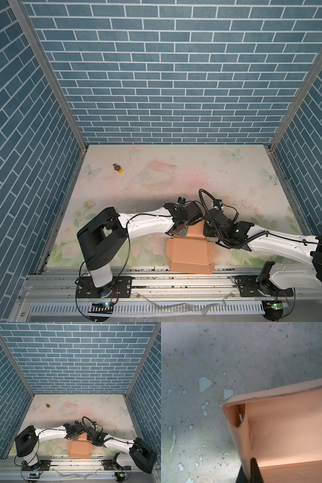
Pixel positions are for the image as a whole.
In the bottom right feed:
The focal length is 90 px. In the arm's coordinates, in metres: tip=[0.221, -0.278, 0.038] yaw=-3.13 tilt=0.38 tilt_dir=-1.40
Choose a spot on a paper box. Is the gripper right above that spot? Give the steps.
Paper box: at (304, 426)
Where the gripper would land: (249, 446)
Gap right in the image ≈ 0.067 m
Gap up in the image ≈ 0.030 m
Image right, in the arm's axes = (cos(yaw), sin(yaw)) = (cos(-3.13), sin(-3.13)) = (-1.000, -0.012)
Image up, in the arm's axes = (-sin(yaw), cos(yaw)) = (0.012, -1.000)
Move = gap right × image right + gap up × image up = 0.067 × (-1.000, -0.012) + 0.030 × (0.012, -1.000) = (-0.067, -0.031) m
Goal = tip + move = (0.221, -0.278) + (-0.067, -0.031) = (0.154, -0.309) m
Length of the move = √((-0.067)² + (-0.031)²) = 0.074 m
Lined up (within 0.02 m)? 0.074 ≥ 0.02, so no
